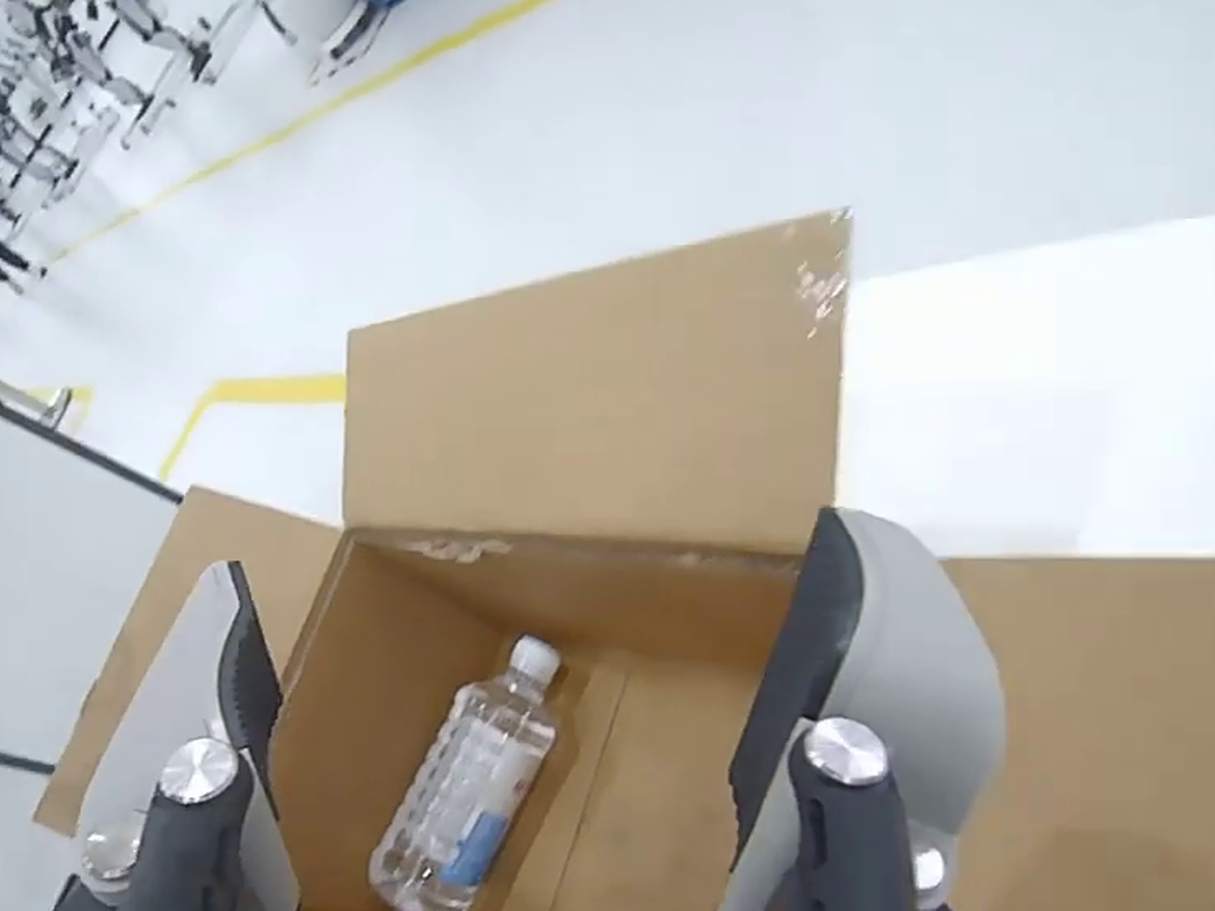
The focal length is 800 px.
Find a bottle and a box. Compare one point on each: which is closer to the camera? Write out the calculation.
Bottle: at (429, 867), depth: about 47.3 cm
Box: at (589, 462), depth: about 34.4 cm
Compare the depths: 34.4 < 47.3
Closer to the camera: box
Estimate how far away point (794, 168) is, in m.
1.596
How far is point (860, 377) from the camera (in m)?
0.486
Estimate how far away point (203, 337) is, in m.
3.134
